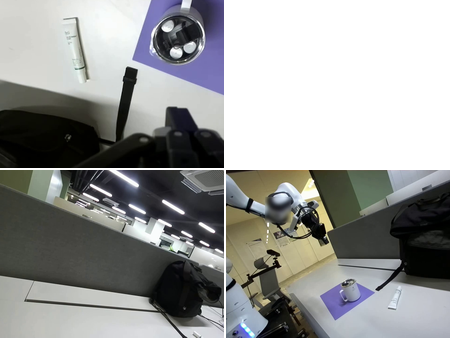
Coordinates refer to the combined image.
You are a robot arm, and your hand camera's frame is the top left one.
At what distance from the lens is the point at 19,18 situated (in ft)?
1.891

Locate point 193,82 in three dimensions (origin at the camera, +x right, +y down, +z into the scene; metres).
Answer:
(0.176, -0.004, 0.515)

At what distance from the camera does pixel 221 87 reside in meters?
0.501

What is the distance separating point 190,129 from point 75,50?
0.446 metres

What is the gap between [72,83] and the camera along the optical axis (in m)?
0.609

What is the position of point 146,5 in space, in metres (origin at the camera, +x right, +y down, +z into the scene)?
(0.066, -0.151, 0.480)

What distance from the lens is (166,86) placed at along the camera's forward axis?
1.767ft

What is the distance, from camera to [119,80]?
0.567 metres

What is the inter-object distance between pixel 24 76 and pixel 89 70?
0.180 meters

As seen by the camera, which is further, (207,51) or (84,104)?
(84,104)

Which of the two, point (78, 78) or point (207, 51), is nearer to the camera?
point (207, 51)

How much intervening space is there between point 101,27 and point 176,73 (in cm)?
18.5

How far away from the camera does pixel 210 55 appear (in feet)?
1.578

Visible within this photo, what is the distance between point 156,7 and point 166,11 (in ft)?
0.136

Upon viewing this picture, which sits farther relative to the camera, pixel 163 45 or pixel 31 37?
pixel 31 37

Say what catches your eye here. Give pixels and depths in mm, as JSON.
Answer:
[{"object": "mug", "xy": [178, 40], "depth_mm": 395}, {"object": "white tube", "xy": [74, 48], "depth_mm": 548}]

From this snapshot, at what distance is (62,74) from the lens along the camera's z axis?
1.993ft

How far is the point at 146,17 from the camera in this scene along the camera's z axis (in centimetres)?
48.9
